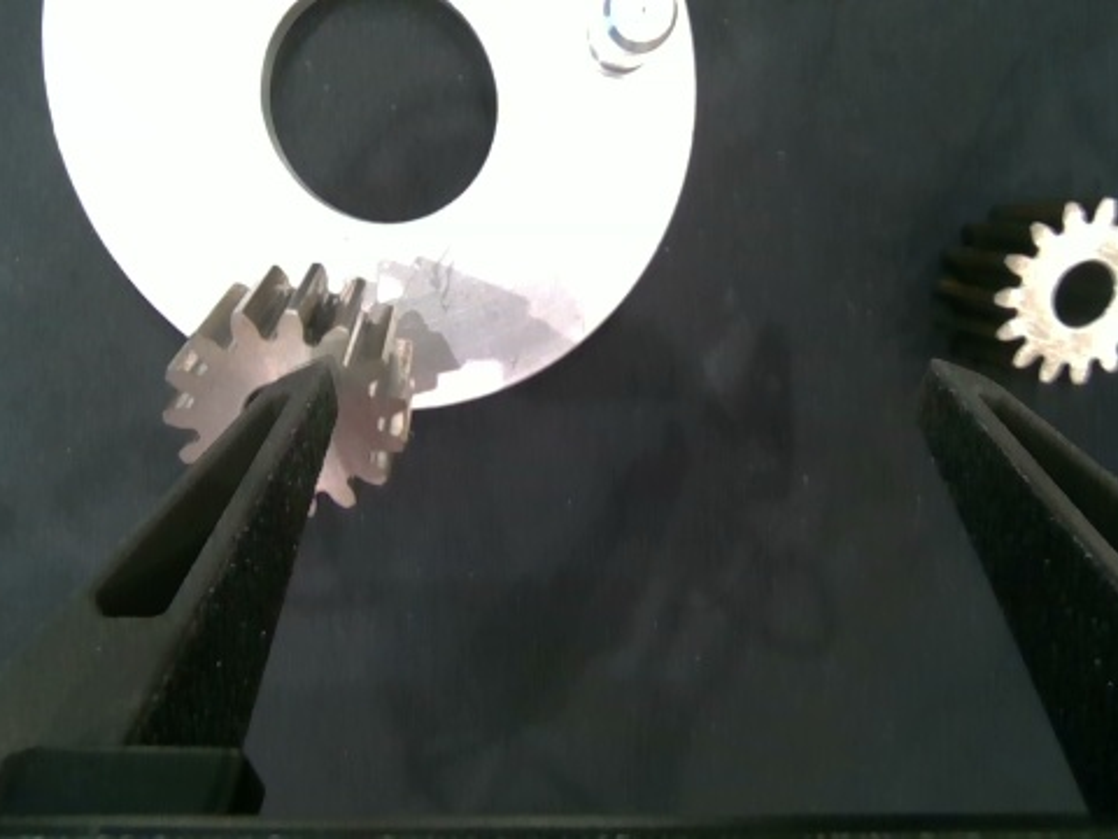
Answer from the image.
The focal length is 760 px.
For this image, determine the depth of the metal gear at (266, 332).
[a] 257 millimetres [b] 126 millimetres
[b]
